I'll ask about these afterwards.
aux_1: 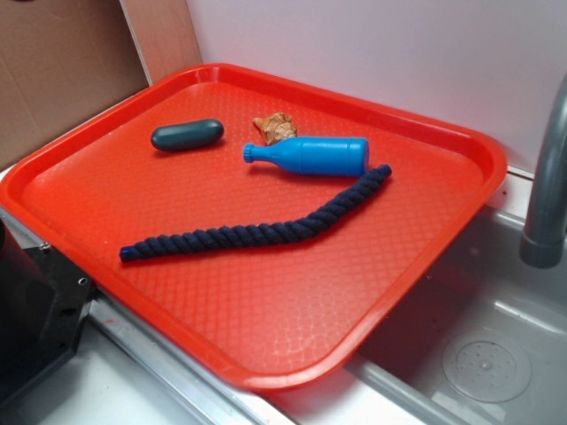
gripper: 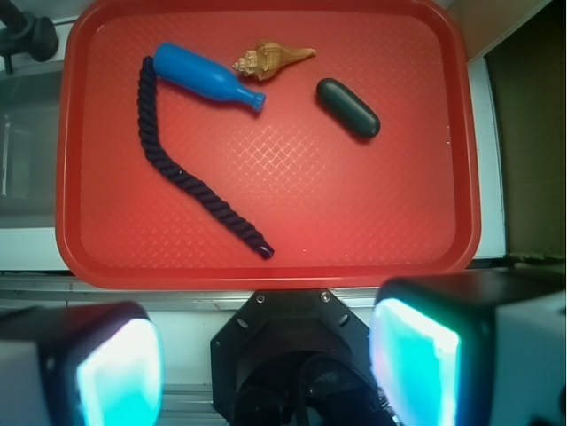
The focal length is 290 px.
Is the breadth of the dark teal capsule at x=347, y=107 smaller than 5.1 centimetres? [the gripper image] Yes.
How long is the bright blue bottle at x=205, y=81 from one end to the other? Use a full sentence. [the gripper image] Measured end to end, the bright blue bottle at x=205, y=81 is approximately 11.1 centimetres.
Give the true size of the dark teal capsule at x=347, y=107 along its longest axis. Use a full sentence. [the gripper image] End to end, the dark teal capsule at x=347, y=107 spans about 7.3 centimetres.
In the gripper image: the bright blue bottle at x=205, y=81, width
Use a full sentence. From the image, the width of the bright blue bottle at x=205, y=81 is estimated at 3.2 centimetres.
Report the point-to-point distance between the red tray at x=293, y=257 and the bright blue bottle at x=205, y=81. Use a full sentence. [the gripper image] Taking depth into account, the red tray at x=293, y=257 and the bright blue bottle at x=205, y=81 are 18.1 centimetres apart.
